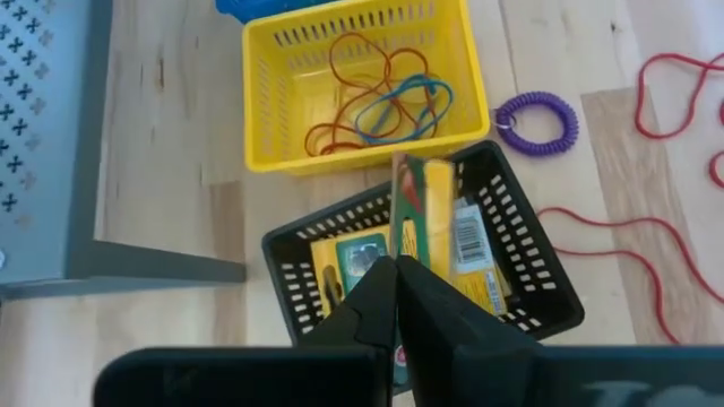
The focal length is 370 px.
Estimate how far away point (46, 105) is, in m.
0.148
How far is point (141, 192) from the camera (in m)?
0.312
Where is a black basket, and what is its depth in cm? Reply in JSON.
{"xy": [544, 305], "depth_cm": 20.9}
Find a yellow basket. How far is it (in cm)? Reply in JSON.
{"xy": [290, 80], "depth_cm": 30.0}
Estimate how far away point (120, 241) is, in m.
0.306
